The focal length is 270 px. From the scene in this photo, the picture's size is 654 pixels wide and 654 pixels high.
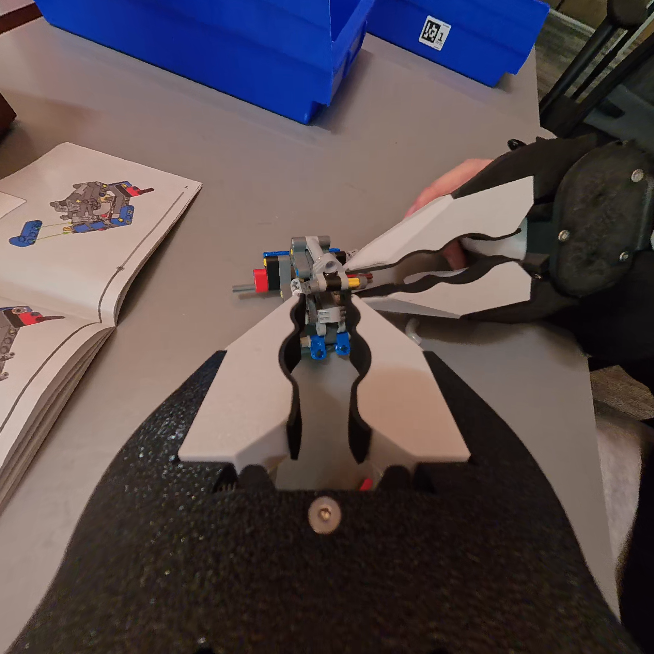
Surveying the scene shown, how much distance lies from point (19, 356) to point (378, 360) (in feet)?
0.568

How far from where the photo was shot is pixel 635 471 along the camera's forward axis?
24.1cm

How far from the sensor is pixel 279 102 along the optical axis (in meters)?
0.267

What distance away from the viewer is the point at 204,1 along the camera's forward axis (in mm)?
215

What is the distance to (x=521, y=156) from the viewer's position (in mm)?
130

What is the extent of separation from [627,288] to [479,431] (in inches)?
8.64

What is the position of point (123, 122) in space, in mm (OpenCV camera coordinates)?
(-173, -174, 233)

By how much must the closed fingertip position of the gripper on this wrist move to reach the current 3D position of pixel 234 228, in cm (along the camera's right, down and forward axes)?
(-7.2, -6.2, 6.0)

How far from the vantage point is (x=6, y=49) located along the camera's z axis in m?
0.239

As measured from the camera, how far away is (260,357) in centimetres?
9.3

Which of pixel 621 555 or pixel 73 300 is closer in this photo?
pixel 73 300

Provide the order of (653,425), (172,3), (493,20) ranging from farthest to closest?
(493,20)
(653,425)
(172,3)

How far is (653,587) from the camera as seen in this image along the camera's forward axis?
0.171m

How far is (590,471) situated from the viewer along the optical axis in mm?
189

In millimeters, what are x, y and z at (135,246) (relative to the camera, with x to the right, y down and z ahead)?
(-124, -52, 177)

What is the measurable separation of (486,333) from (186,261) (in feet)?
0.767

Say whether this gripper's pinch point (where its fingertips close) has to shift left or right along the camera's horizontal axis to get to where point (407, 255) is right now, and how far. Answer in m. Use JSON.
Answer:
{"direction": "right", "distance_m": 0.042}

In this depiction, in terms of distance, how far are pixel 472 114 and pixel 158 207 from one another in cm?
40.3

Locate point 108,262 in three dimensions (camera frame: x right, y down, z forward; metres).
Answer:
(-0.133, -0.040, 0.167)

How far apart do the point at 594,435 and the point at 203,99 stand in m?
0.440

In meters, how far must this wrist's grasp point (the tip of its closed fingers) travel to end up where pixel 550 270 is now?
0.125

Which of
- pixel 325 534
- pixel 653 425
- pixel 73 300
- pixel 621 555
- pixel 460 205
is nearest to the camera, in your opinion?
pixel 325 534

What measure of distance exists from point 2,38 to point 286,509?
1.470 ft

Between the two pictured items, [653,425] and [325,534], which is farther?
[653,425]

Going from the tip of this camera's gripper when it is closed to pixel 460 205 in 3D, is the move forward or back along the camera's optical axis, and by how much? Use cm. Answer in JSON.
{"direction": "back", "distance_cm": 1.8}

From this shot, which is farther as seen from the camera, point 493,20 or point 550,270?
point 493,20

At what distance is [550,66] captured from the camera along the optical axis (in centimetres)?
254.2
